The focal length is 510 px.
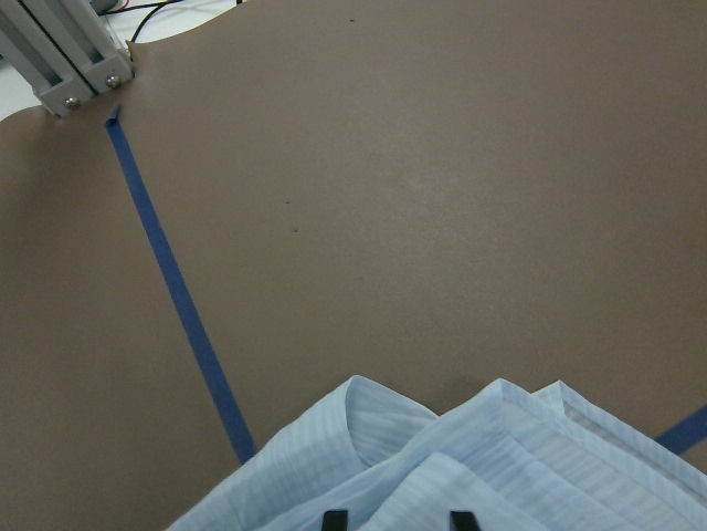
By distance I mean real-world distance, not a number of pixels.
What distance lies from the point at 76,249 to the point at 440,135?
23.5cm

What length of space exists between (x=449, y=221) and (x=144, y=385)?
0.18m

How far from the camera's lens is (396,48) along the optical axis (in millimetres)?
348

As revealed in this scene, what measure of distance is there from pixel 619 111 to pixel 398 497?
0.789 feet

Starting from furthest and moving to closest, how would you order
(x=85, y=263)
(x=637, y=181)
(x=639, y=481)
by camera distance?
(x=85, y=263) → (x=637, y=181) → (x=639, y=481)

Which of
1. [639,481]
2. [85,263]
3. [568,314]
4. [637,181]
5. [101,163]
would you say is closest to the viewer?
[639,481]

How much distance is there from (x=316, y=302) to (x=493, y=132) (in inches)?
5.68

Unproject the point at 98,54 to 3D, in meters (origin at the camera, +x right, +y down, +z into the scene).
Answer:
(-0.178, -0.146, 0.355)

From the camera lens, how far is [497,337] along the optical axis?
0.801 feet

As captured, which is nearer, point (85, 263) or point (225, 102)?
point (85, 263)

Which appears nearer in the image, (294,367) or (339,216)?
(294,367)

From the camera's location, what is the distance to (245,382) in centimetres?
25.8

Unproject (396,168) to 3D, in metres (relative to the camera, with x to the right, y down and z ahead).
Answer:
(0.024, -0.056, 0.302)

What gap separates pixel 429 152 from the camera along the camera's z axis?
30.3cm

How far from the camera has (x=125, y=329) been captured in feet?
0.94

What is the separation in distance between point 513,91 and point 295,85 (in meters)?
0.14

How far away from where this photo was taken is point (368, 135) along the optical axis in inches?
12.49

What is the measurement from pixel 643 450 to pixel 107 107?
0.39 m

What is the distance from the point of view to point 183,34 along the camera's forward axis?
398 mm

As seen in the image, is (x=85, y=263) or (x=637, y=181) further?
(x=85, y=263)

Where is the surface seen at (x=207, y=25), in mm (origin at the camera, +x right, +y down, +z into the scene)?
(-115, -185, 398)

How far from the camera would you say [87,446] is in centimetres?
25.8

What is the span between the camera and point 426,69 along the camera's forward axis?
1.097ft
